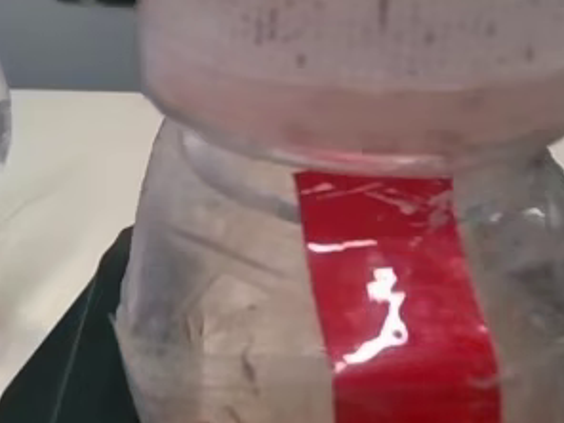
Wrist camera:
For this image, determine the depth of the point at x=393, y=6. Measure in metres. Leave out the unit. 0.062
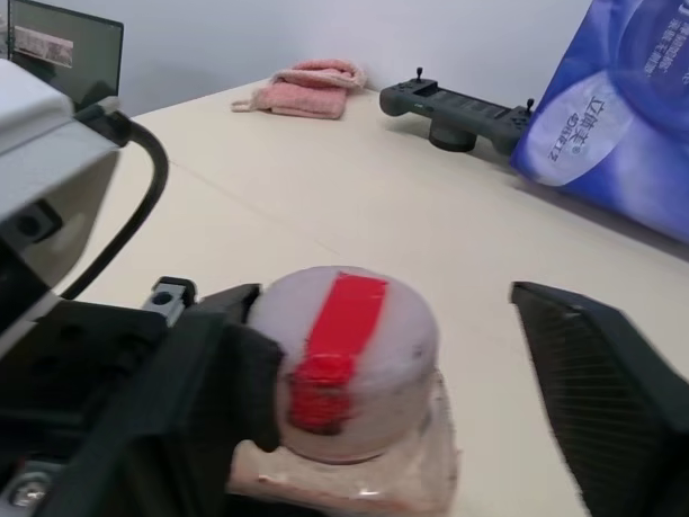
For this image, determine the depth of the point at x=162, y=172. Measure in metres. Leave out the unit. 0.155
